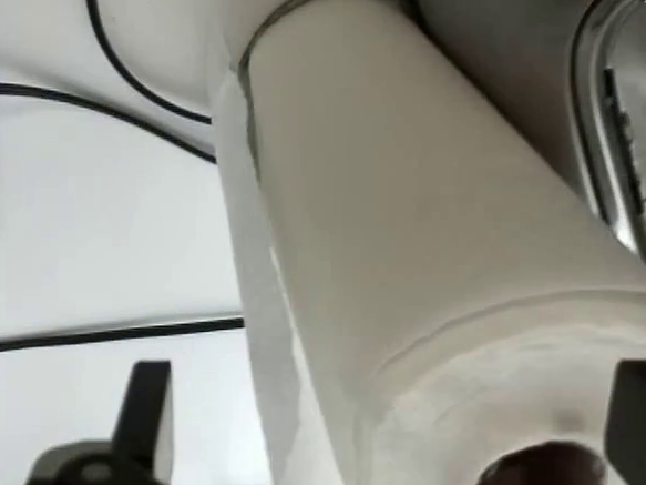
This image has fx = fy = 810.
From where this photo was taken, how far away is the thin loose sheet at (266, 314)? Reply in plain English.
309 mm from the camera.
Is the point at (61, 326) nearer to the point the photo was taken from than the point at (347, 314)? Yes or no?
no
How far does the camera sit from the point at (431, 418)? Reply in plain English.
Estimated at 221 mm.
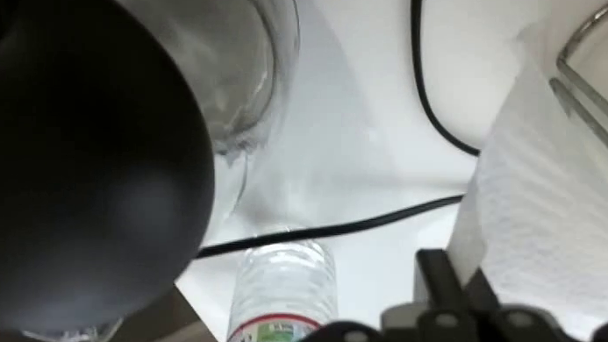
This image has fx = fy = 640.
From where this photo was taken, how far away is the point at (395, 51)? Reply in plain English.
376 mm from the camera.
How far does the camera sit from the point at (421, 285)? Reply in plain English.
Estimated at 153 mm.
